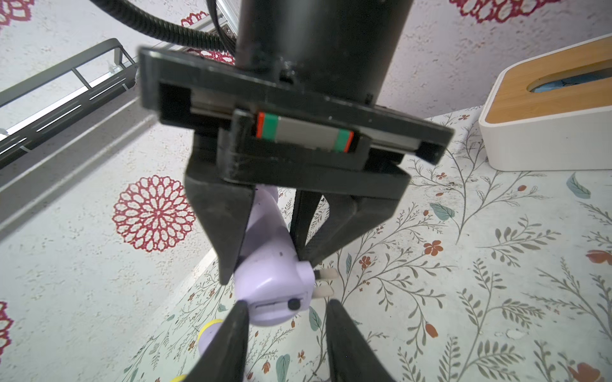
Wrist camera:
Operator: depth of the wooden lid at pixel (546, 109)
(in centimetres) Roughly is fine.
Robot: 20 centimetres.
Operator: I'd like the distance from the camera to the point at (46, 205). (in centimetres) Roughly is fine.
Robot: Around 40 centimetres.
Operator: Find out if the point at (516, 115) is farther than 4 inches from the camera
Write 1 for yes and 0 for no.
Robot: 1
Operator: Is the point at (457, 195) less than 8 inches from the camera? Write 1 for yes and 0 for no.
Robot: 0
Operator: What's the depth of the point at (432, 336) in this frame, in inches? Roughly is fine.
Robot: The depth is 7 inches.
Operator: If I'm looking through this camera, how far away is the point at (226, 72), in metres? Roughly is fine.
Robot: 0.05 metres.
